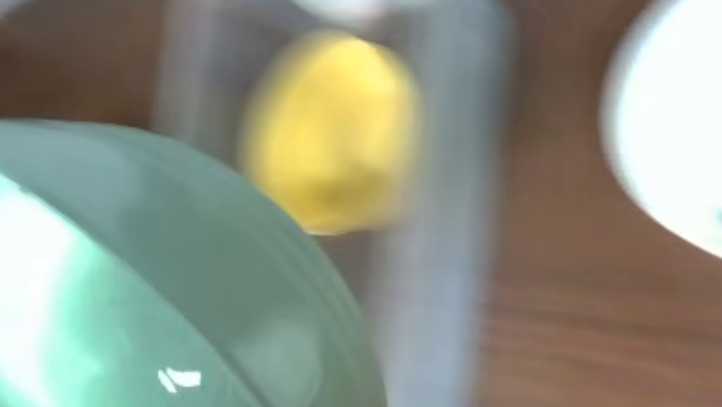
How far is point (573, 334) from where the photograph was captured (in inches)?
11.71

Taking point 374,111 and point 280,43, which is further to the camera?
point 280,43

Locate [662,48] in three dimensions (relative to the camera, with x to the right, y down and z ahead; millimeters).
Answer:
(131, -67, 263)

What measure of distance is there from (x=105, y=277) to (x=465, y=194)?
0.23m

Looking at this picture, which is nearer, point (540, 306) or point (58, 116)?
point (540, 306)

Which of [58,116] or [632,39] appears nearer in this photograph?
[632,39]

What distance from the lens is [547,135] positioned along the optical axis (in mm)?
326

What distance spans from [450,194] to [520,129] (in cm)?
6.0

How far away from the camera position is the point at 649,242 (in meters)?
0.28

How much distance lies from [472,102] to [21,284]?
0.844ft

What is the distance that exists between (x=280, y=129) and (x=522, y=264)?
0.18 metres

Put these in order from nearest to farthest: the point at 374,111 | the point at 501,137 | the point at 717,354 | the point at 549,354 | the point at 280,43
the point at 717,354
the point at 549,354
the point at 501,137
the point at 374,111
the point at 280,43

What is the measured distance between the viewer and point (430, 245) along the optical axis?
0.29 meters

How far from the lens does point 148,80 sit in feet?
1.99

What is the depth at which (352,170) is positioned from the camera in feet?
1.26

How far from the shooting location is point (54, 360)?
0.13 m

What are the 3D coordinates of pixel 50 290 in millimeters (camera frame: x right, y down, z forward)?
(-70, 19, 132)

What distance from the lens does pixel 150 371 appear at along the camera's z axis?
0.13m

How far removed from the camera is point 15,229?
5.00 inches

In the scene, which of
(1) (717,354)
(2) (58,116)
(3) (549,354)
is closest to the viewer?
(1) (717,354)

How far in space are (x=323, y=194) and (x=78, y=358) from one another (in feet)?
0.85

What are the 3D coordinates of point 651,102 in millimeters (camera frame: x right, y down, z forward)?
(130, -45, 270)

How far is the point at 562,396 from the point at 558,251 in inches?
2.90
